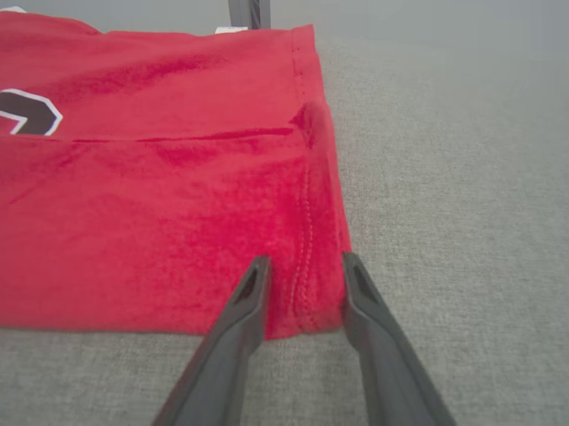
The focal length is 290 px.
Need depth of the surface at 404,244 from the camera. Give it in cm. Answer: 11.3
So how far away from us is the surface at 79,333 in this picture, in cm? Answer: 9.5
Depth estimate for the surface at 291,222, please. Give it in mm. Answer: 121
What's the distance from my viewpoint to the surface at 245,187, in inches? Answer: 5.2
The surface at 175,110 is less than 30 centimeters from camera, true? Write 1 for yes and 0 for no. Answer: 1
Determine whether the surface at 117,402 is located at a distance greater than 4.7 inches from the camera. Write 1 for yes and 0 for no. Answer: 0
